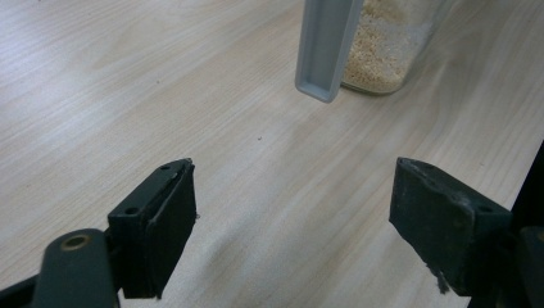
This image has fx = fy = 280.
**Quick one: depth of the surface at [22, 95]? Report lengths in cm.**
About 17.4 centimetres

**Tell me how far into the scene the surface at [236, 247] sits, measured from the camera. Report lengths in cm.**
About 12.3 centimetres

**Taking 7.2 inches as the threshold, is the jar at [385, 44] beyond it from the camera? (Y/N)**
N

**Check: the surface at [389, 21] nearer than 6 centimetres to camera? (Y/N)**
N

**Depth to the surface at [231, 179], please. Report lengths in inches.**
About 5.6 inches

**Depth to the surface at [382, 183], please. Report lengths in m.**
About 0.140 metres

